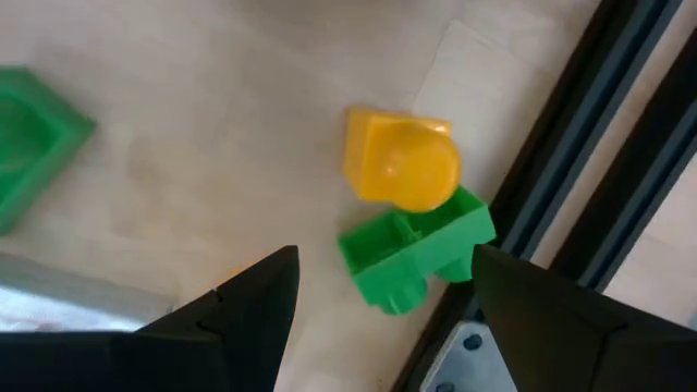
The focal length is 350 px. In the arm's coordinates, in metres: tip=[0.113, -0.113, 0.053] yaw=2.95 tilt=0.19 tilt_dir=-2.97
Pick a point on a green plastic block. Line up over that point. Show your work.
Green plastic block: at (415, 253)
Spot straight below the gripper: (351, 202)
Gap right in the image ≈ 0.022 m
Gap up in the image ≈ -0.014 m
Image right, in the arm's axes = (cos(yaw), sin(yaw)) = (cos(2.95), sin(2.95)) = (-0.982, 0.190)
Image up, in the arm's axes = (-sin(yaw), cos(yaw)) = (-0.190, -0.982)
Move = gap right × image right + gap up × image up = 0.022 × (-0.982, 0.190) + (-0.014) × (-0.190, -0.982) = (-0.019, 0.018) m
Target = tip + move = (0.113, -0.113) + (-0.019, 0.018) = (0.094, -0.095) m
Distance to move = √((-0.019)² + 0.018²) = 0.026 m
Already lined up (within 0.02 m)? 0.026 ≥ 0.02, so no
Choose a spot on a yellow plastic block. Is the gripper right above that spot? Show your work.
Yellow plastic block: at (400, 161)
Spot straight below the gripper: (351, 202)
Gap right in the image ≈ 0.009 m
Gap up in the image ≈ 0.027 m
Image right, in the arm's axes = (cos(yaw), sin(yaw)) = (cos(2.95), sin(2.95)) = (-0.982, 0.190)
Image up, in the arm's axes = (-sin(yaw), cos(yaw)) = (-0.190, -0.982)
Move = gap right × image right + gap up × image up = 0.009 × (-0.982, 0.190) + 0.027 × (-0.190, -0.982) = (-0.014, -0.025) m
Target = tip + move = (0.113, -0.113) + (-0.014, -0.025) = (0.099, -0.138) m
Distance to move = √((-0.014)² + (-0.025)²) = 0.029 m
Lined up (within 0.02 m)? 0.029 ≥ 0.02, so no
